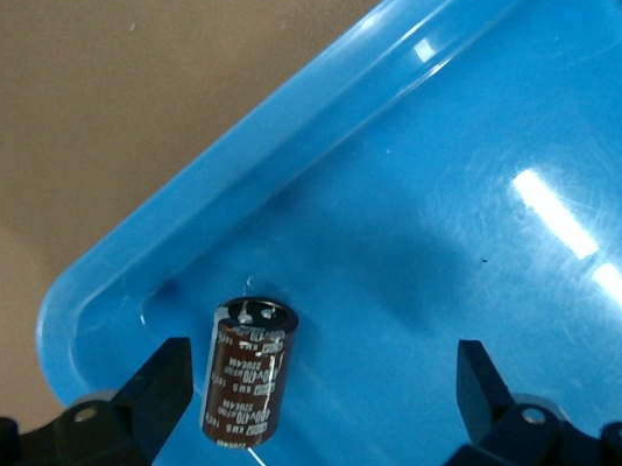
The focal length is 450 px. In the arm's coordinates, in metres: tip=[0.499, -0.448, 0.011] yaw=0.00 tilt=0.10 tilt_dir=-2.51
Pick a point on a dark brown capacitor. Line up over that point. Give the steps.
Dark brown capacitor: pixel (254, 327)
Spot straight below the gripper: (330, 344)
Gap right in the image ≈ -0.023 m
Gap up in the image ≈ 0.018 m
Image right, in the arm's axes = (cos(yaw), sin(yaw)) = (cos(0.00), sin(0.00)) = (1.000, 0.000)
Image up, in the arm's axes = (-sin(yaw), cos(yaw)) = (0.000, 1.000)
Move = gap right * image right + gap up * image up = -0.023 * (1.000, 0.000) + 0.018 * (0.000, 1.000) = (-0.023, 0.018) m
Goal = tip + move = (0.499, -0.448) + (-0.023, 0.018) = (0.476, -0.430) m
Length of the move = sqrt((-0.023)^2 + 0.018^2) = 0.029 m
Lined up already (within 0.02 m)? 0.029 >= 0.02, so no
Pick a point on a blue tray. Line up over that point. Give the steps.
Blue tray: pixel (490, 168)
Spot straight below the gripper: (330, 344)
Gap right in the image ≈ 0.061 m
Gap up in the image ≈ 0.070 m
Image right, in the arm's axes = (cos(yaw), sin(yaw)) = (cos(0.00), sin(0.00)) = (1.000, 0.000)
Image up, in the arm's axes = (-sin(yaw), cos(yaw)) = (0.000, 1.000)
Move = gap right * image right + gap up * image up = 0.061 * (1.000, 0.000) + 0.070 * (0.000, 1.000) = (0.061, 0.070) m
Goal = tip + move = (0.499, -0.448) + (0.061, 0.070) = (0.560, -0.378) m
Length of the move = sqrt(0.061^2 + 0.070^2) = 0.093 m
Lined up already (within 0.02 m)? 0.093 >= 0.02, so no
